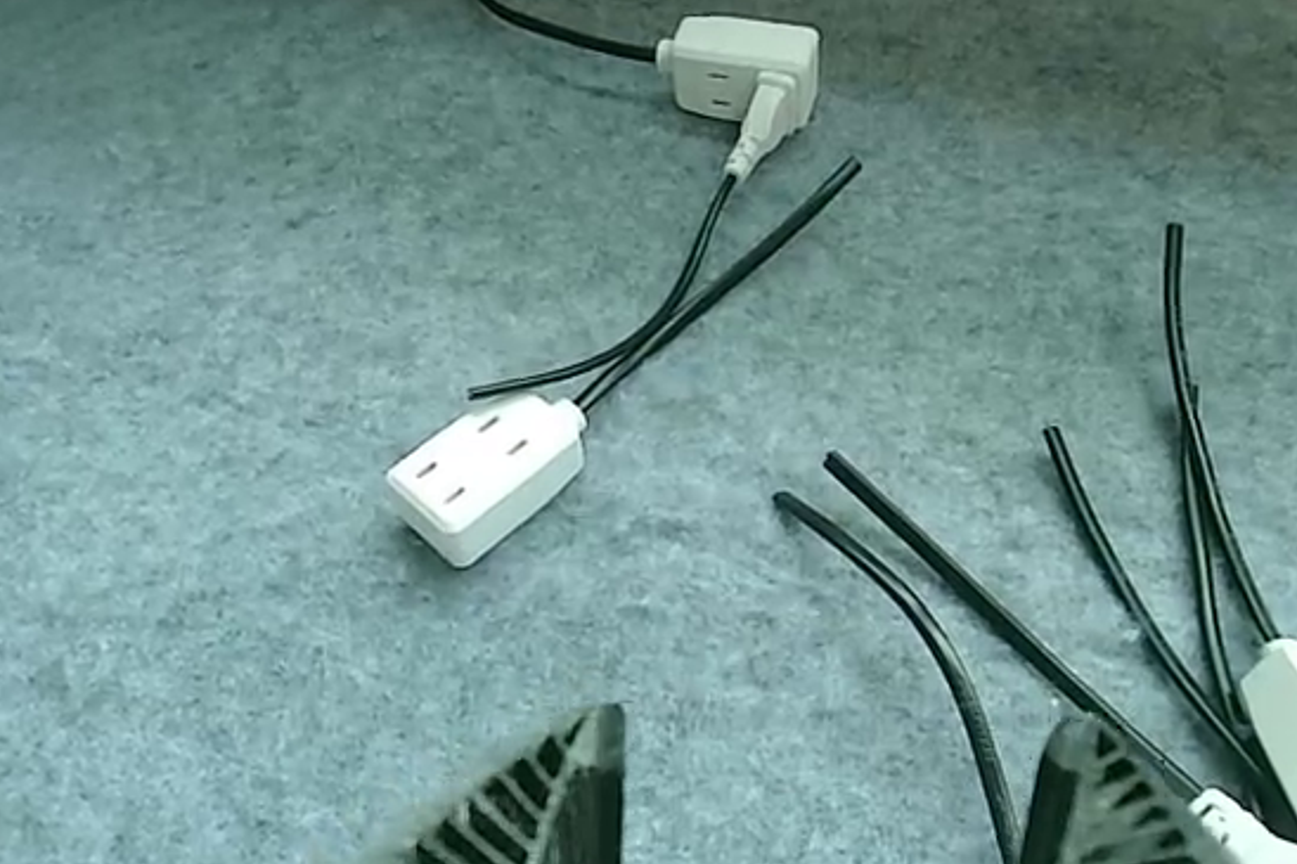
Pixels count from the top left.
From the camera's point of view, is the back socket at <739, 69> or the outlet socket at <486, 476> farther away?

The farther one is the back socket.

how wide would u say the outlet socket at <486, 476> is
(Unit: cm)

Something like 3.3 cm.

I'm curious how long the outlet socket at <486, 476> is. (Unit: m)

Around 0.056 m long.

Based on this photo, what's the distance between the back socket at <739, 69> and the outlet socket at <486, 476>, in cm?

Around 17.8 cm.

